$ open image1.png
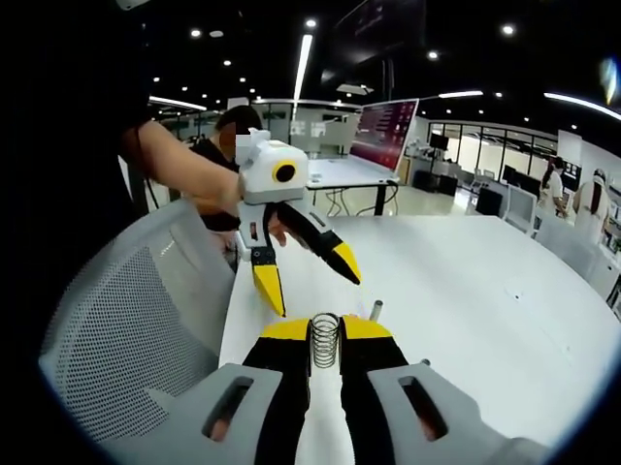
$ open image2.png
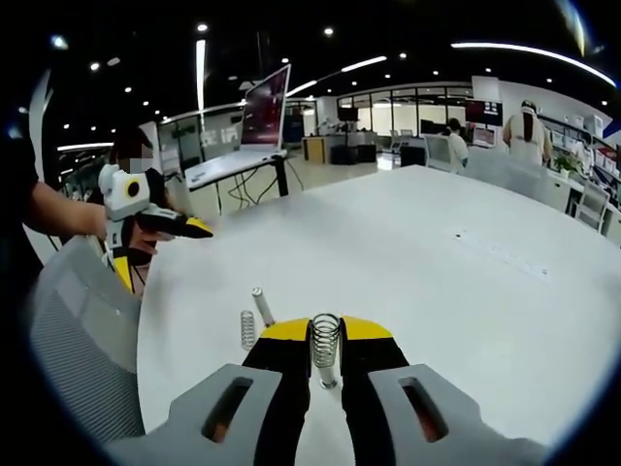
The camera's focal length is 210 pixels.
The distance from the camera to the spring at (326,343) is 11.2 cm.
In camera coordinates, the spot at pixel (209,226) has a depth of 51.0 cm.
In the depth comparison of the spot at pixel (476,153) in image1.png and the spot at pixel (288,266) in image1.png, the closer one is the spot at pixel (288,266) in image1.png.
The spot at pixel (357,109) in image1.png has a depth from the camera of 500.0 cm.
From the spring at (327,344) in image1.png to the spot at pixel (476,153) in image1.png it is 635.7 cm.
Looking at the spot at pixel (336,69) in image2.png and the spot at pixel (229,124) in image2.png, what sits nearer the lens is the spot at pixel (336,69) in image2.png.
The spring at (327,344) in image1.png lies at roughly 11.1 cm from the camera.
